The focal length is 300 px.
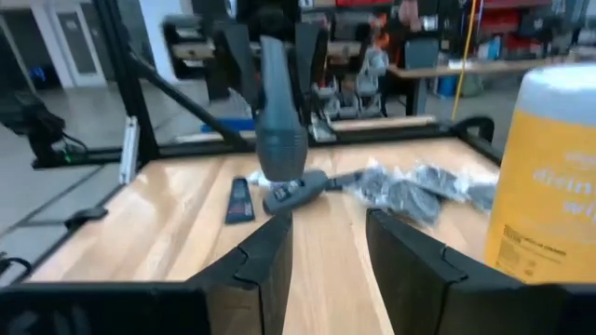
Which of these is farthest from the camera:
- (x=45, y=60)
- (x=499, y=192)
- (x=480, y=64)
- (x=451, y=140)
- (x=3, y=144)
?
(x=45, y=60)

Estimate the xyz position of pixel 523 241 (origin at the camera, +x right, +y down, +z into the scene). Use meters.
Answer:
(0.197, 0.063, 0.263)

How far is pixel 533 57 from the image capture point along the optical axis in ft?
7.270

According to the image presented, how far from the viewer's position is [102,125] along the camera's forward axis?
377.0cm

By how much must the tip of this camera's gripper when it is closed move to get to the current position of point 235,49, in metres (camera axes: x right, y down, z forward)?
(-0.062, -0.115, 0.133)

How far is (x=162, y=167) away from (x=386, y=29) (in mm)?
2204

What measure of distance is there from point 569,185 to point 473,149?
1.489 feet

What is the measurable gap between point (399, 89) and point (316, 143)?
208.4 centimetres

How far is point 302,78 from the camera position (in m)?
0.236

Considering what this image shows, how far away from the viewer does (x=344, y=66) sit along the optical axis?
0.299 m

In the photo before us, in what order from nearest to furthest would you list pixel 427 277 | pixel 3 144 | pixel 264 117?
pixel 427 277 < pixel 264 117 < pixel 3 144

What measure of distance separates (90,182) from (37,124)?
2.398 metres

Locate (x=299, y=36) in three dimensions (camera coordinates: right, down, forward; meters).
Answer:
(0.000, -0.111, 0.251)

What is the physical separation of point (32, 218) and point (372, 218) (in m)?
2.914

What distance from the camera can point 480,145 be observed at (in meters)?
0.620

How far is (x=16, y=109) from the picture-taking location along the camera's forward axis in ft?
2.077

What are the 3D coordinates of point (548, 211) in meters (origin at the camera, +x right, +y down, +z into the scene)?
(0.199, 0.034, 0.238)

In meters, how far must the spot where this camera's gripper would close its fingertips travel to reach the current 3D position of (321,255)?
0.285

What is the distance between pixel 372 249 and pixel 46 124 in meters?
0.844

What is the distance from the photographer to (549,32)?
2576 millimetres

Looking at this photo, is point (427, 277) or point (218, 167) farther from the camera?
point (218, 167)

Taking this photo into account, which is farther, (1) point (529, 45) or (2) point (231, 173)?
(1) point (529, 45)

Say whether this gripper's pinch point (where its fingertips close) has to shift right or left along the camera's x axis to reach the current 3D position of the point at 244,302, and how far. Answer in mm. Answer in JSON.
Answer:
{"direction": "left", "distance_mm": 19}

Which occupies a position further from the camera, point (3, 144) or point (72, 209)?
point (3, 144)

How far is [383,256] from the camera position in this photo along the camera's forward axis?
0.292 feet

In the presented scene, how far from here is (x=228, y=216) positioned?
1.523ft

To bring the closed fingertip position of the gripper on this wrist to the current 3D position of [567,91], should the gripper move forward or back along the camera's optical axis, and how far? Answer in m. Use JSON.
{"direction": "forward", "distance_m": 0.102}
